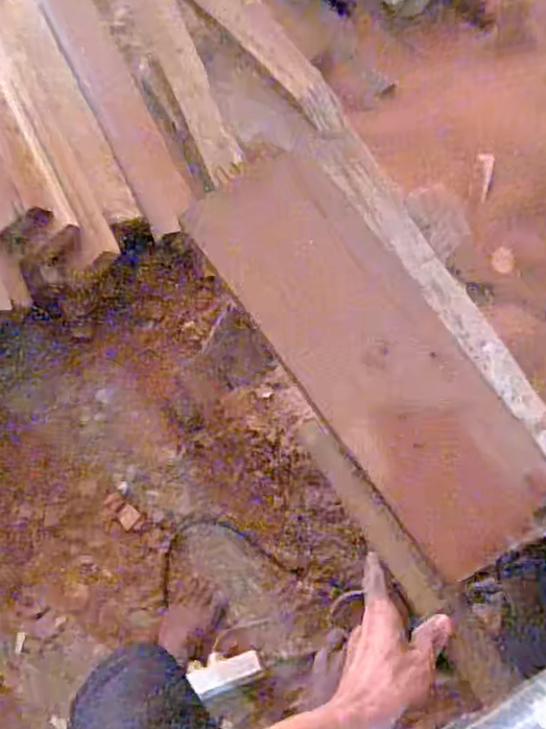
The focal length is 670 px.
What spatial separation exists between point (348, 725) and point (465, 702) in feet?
0.38

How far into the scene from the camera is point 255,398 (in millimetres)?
603

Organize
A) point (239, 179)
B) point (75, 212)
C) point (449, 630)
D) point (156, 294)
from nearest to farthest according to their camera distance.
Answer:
point (449, 630) < point (156, 294) < point (239, 179) < point (75, 212)

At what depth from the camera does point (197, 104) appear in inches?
26.13

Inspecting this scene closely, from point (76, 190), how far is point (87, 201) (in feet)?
0.11

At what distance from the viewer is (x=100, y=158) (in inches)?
56.43

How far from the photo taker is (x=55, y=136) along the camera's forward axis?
1.42 meters

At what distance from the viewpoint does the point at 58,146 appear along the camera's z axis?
1396 mm

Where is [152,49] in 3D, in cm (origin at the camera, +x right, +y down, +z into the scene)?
(-12.1, -31.4, 69.6)

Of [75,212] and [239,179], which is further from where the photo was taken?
[75,212]

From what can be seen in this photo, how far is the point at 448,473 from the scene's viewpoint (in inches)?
23.20

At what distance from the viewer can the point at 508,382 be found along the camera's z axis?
623 mm

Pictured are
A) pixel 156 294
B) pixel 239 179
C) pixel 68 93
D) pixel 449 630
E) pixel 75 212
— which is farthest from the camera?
pixel 68 93

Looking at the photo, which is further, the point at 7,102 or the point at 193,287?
the point at 7,102

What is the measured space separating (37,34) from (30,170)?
0.54 metres

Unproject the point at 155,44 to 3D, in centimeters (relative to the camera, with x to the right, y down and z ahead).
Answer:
(-11.9, -31.8, 69.3)

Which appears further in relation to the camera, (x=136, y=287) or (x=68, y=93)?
(x=68, y=93)

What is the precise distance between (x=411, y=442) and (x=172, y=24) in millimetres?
463

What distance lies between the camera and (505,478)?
22.98 inches

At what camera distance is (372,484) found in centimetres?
58.3

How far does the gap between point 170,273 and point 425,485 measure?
11.37 inches

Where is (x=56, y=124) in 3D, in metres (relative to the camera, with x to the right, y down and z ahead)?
(-0.457, -0.503, 1.442)

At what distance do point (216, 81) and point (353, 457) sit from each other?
383mm
